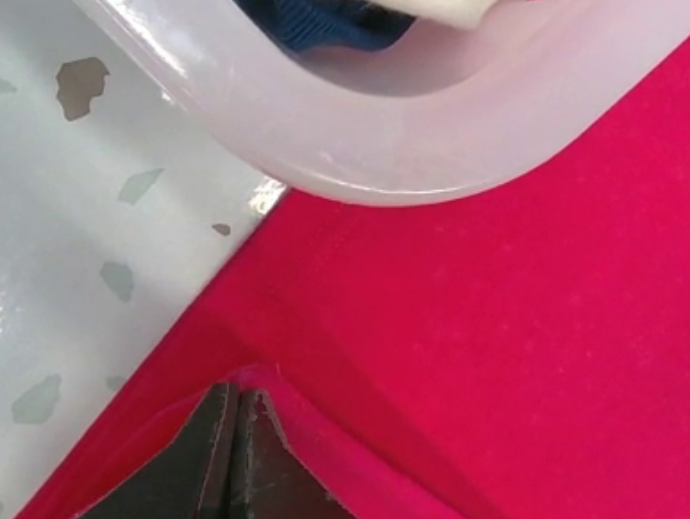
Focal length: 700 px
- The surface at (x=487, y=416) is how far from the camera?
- Roughly 8.5 in from the viewpoint.
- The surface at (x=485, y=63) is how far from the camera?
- Roughly 3.8 in from the viewpoint.
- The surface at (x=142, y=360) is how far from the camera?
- Roughly 7.4 in from the viewpoint.
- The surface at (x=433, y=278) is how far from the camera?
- Roughly 8.1 in from the viewpoint.
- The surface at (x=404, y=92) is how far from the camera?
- Roughly 3.7 in from the viewpoint.
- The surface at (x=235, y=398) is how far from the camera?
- Roughly 5.3 in from the viewpoint.
